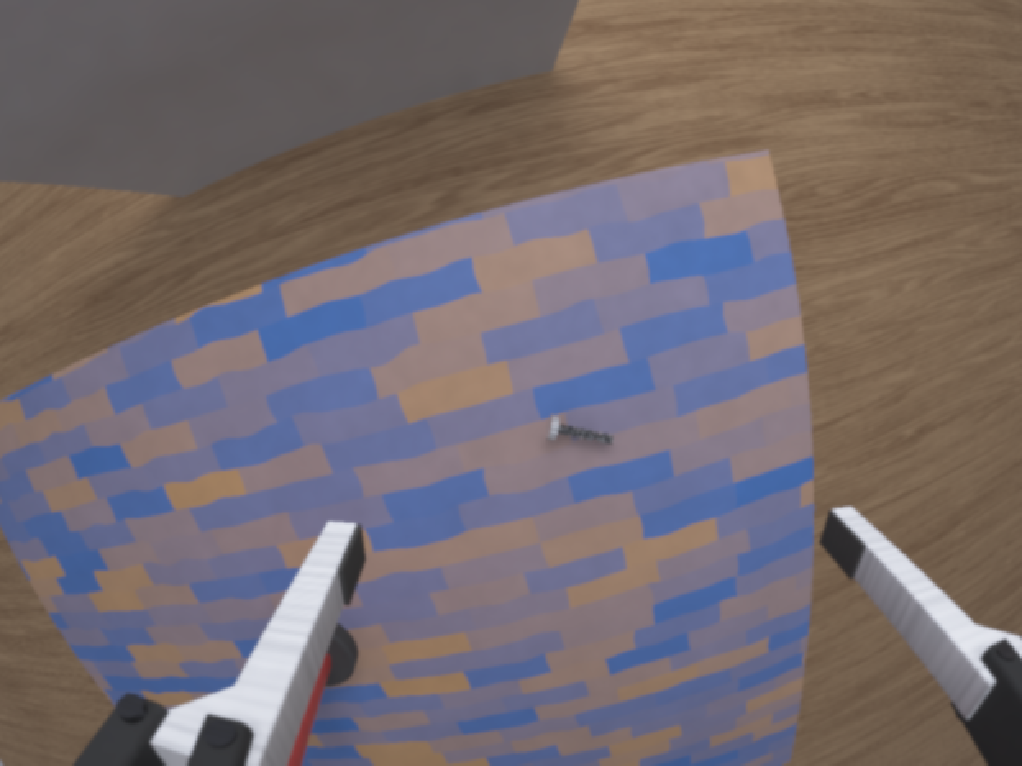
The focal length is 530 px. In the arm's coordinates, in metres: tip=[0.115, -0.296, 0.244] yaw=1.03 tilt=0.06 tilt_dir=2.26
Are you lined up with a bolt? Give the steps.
Bolt: at (574, 432)
Where the gripper would land: (525, 332)
Error right in the image ≈ 0.037 m
Error up in the image ≈ -0.073 m
Image right, in the arm's axes = (cos(yaw), sin(yaw)) = (cos(1.03), sin(1.03)) = (0.515, 0.857)
Image up, in the arm's axes = (-sin(yaw), cos(yaw)) = (-0.857, 0.515)
Move = error right × image right + error up × image up = 0.037 × (0.515, 0.857) + (-0.073) × (-0.857, 0.515) = (0.082, -0.006) m
Target = tip + move = (0.115, -0.296) + (0.082, -0.006) = (0.197, -0.302) m
Distance to move = √(0.082² + (-0.006)²) = 0.082 m
Lined up (within 0.02 m)? 0.082 ≥ 0.02, so no
